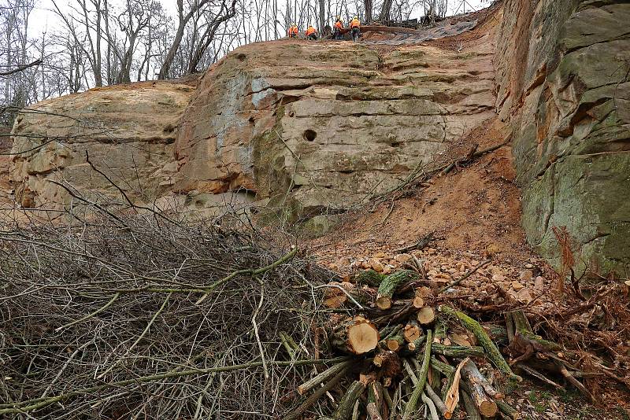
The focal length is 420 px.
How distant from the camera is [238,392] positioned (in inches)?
101

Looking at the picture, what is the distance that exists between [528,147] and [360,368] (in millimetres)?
4425

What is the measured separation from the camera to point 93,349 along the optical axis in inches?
107

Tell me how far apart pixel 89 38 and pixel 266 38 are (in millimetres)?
8489

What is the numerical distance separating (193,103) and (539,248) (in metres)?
9.11

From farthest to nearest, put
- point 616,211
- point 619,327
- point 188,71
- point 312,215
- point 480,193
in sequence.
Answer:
point 188,71 → point 312,215 → point 480,193 → point 616,211 → point 619,327

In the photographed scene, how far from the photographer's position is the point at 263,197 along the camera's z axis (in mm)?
9227

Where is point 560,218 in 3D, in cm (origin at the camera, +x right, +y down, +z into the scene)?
(254, 9, 438)

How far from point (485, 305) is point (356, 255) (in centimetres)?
246

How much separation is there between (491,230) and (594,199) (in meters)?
1.73

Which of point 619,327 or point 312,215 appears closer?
point 619,327

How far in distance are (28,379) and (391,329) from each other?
7.39 feet

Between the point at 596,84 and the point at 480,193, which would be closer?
the point at 596,84

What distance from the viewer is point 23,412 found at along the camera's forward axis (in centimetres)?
208

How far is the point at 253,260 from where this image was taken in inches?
128

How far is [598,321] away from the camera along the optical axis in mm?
3258

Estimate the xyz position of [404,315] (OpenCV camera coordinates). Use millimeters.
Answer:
(635, 747, 3008)

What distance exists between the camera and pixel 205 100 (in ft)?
35.1

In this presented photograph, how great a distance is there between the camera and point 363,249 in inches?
236

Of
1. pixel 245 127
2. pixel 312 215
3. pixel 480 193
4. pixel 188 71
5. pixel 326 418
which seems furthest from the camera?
pixel 188 71

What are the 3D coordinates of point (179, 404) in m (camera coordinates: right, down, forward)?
(-0.80, 1.15, 2.50)

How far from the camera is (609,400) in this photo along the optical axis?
8.70 feet
